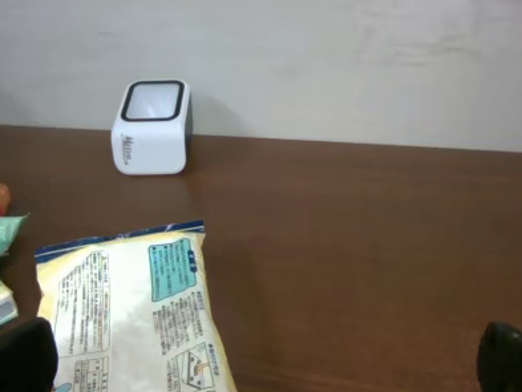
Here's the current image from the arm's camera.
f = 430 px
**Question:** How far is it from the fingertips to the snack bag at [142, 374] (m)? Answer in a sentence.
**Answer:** The straight-line distance between the gripper tips and the snack bag at [142, 374] is 0.190 metres.

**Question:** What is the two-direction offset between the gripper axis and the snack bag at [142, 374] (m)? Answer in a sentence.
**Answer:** Aligning the claw with the snack bag at [142, 374] in the tool frame takes 0.073 metres left and 0.136 metres down.

